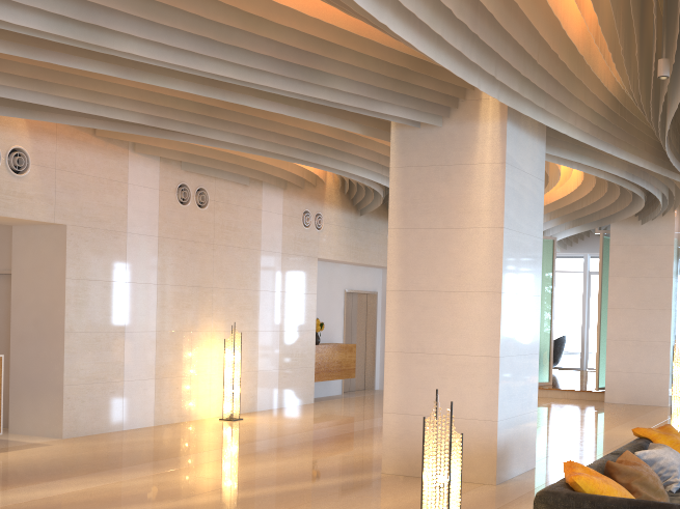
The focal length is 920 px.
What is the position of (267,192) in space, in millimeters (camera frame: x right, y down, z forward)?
(-1156, -993, 15299)

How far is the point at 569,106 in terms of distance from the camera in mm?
8828

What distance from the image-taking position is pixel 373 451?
10767mm

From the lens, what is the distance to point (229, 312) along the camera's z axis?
14391 mm

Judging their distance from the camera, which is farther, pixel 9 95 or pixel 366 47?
pixel 9 95

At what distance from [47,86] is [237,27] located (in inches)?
105

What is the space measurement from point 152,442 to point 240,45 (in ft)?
18.7

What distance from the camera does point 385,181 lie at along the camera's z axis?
44.4ft

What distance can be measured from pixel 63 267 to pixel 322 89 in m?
4.88

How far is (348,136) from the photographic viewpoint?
38.2ft

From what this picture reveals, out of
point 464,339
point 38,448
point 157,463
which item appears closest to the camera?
point 464,339

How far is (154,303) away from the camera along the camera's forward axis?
509 inches

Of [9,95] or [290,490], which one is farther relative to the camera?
[9,95]

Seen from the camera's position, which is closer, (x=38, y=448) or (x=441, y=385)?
(x=441, y=385)

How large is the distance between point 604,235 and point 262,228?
723cm

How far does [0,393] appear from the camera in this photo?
1073cm

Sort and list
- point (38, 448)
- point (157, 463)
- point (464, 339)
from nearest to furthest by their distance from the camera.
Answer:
point (464, 339), point (157, 463), point (38, 448)

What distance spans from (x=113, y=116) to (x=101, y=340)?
3550 mm

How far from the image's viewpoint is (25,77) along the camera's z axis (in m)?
8.92

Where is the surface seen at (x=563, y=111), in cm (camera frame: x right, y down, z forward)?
(217, -140, 894)

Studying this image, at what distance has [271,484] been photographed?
862 centimetres

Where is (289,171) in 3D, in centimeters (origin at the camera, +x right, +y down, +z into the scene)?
(-81, -133, 1534)

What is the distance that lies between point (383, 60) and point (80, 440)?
20.1ft
